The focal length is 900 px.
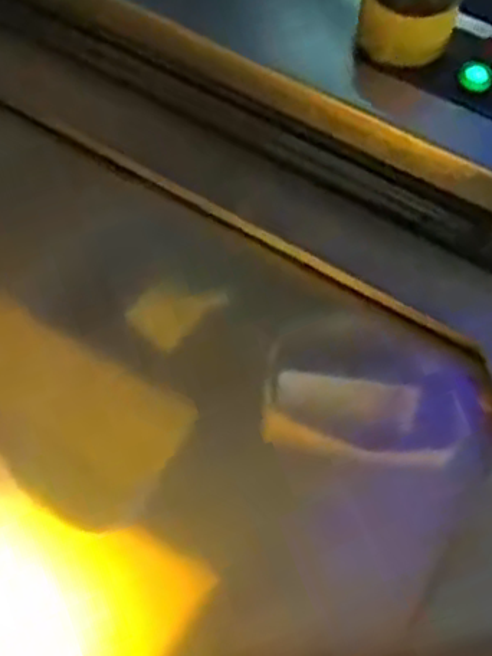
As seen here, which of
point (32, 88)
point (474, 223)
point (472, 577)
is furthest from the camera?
point (32, 88)

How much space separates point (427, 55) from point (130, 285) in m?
0.431

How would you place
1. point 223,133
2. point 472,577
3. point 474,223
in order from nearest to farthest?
point 472,577 < point 474,223 < point 223,133

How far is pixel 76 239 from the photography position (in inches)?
40.03

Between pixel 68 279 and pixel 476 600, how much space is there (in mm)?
568

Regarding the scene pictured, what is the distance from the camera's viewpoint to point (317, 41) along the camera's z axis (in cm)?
98.6

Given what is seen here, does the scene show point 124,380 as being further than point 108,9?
Yes

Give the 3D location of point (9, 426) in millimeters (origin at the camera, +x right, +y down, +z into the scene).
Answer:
(-231, 95, 893)

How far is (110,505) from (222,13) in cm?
55.8

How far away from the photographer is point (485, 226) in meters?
0.784

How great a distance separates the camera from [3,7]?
966 mm

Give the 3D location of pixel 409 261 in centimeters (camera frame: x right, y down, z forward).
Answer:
(15.1, -6.2, 82.4)

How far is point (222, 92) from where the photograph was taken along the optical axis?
84.5 centimetres

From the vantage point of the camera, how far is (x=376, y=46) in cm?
77.4

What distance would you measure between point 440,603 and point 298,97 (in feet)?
1.449

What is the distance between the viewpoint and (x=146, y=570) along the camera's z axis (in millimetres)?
885

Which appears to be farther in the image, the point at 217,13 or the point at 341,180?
the point at 217,13

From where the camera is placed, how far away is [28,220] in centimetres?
101.2

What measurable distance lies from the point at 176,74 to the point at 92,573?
1.578 ft

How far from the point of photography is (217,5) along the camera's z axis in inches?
39.74

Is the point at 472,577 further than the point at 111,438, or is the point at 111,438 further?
the point at 111,438

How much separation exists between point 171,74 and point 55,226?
0.801 feet

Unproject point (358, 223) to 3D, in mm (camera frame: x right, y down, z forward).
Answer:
(107, -99, 844)
